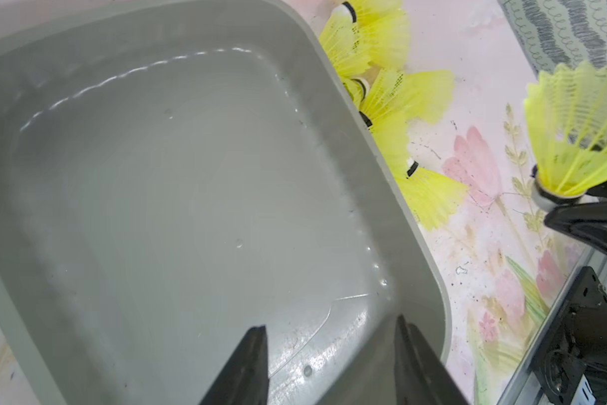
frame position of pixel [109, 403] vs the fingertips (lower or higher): lower
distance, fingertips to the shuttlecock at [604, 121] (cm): 16.1
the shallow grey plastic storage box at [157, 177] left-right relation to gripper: left
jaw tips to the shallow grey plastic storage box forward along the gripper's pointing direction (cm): 16.8
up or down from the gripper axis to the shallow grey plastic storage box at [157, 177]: down
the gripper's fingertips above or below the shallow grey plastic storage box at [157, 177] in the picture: below
